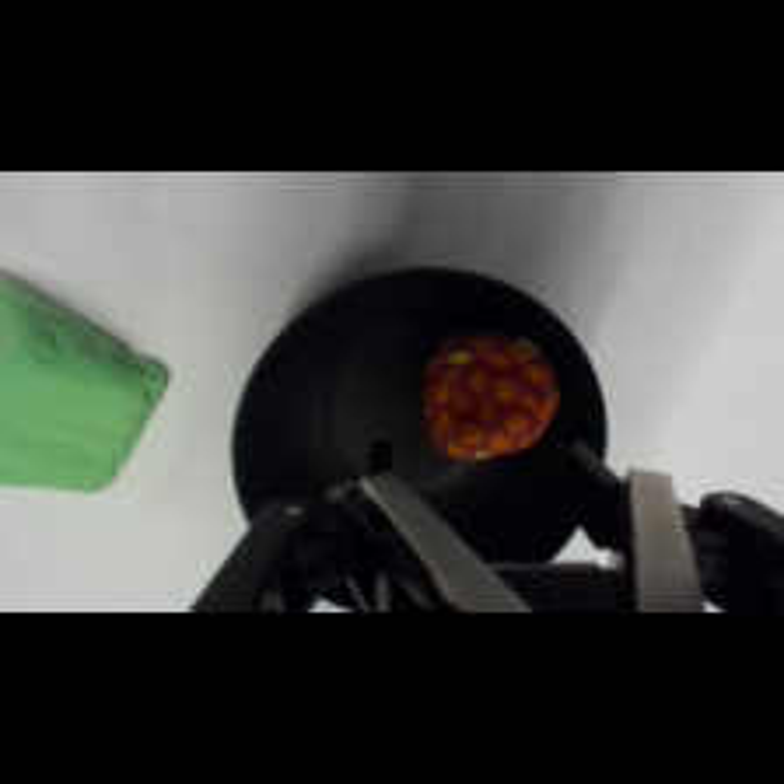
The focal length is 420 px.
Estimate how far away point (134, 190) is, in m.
0.21
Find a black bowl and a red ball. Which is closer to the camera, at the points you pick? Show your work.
Black bowl: at (299, 393), depth ≈ 22.1 cm
Red ball: at (491, 397), depth ≈ 19.2 cm
Comparison: 19.2 < 22.1
Closer: red ball
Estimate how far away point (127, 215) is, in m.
0.21
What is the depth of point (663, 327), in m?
0.25
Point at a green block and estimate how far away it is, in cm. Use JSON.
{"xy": [71, 393], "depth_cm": 19.9}
